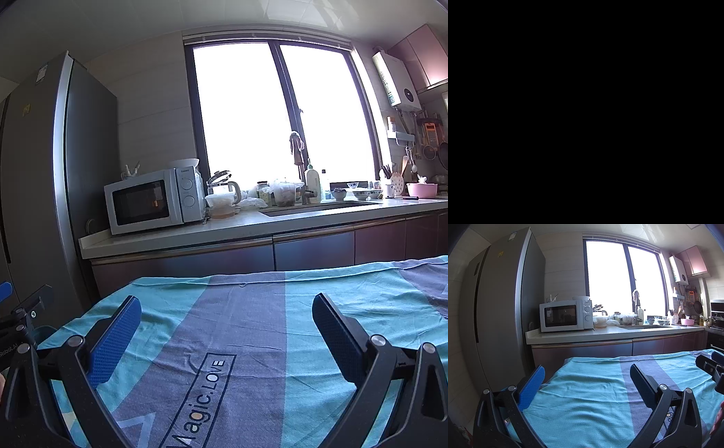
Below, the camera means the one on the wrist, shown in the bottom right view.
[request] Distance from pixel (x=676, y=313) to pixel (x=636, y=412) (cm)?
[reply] 183.0 cm
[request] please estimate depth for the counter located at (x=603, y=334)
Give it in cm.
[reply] 69.9 cm
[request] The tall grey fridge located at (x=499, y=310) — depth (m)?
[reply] 0.522 m
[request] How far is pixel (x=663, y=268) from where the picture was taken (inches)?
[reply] 50.3 in
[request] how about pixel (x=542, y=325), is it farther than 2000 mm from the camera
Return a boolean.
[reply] false
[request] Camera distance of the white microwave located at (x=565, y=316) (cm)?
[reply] 86.0 cm
